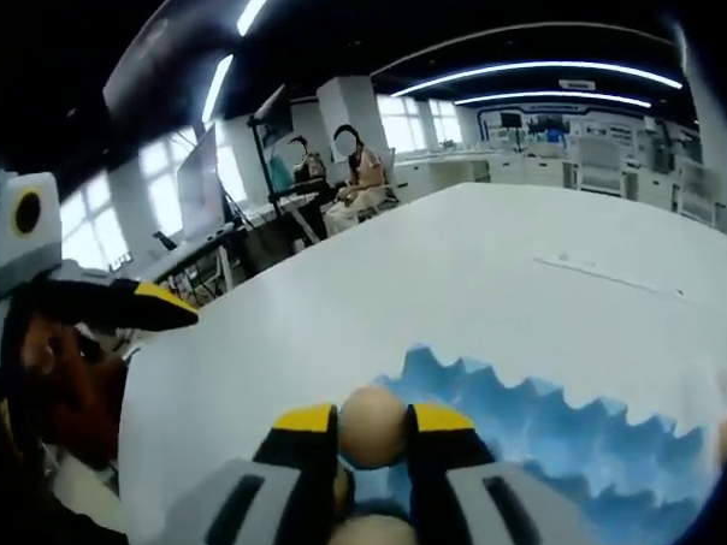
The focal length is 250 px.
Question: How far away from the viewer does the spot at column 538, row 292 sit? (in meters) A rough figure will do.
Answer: It's 0.22 meters away.

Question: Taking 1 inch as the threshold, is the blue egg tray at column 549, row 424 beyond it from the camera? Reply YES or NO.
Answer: YES

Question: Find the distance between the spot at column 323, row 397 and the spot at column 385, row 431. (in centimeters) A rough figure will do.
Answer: About 10 centimeters apart.

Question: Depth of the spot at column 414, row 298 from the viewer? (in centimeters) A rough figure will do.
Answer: Around 28 centimeters.

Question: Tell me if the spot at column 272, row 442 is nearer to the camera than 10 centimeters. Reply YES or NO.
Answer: YES

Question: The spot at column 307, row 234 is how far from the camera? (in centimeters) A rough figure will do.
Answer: The depth is 209 centimeters.

